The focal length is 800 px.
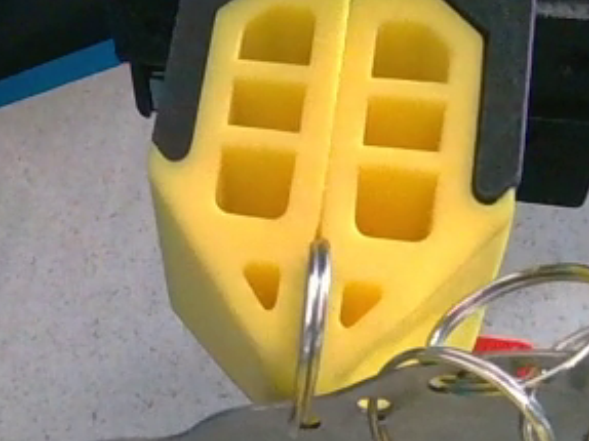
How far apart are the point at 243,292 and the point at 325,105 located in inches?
1.12

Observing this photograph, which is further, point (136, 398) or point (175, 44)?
point (136, 398)

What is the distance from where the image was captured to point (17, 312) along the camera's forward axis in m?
0.627

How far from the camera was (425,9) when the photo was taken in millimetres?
117

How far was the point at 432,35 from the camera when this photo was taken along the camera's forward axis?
0.383ft

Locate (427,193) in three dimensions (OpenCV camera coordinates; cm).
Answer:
(1.7, -0.4, 10.9)

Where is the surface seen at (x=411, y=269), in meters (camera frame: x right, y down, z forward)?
(0.014, 0.006, 0.103)

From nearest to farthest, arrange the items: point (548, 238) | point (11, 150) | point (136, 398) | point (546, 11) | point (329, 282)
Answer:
point (329, 282), point (546, 11), point (548, 238), point (136, 398), point (11, 150)

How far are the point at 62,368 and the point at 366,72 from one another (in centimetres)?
50.7

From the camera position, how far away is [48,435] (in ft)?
1.755

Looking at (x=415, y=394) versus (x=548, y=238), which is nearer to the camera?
(x=415, y=394)

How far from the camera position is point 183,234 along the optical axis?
0.107m

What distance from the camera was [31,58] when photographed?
88.9 centimetres

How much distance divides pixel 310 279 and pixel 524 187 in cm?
8.6

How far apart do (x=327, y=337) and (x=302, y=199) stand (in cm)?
1.9

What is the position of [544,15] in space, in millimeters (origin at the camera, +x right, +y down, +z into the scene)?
(44, -36, 147)

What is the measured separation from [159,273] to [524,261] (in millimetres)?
258

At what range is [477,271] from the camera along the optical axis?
106 mm

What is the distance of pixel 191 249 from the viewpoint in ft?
0.349

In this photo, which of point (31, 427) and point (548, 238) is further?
point (31, 427)

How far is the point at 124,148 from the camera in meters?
0.708

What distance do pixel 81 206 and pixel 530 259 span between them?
14.99 inches

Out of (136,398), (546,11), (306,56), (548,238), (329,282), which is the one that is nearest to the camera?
(329,282)
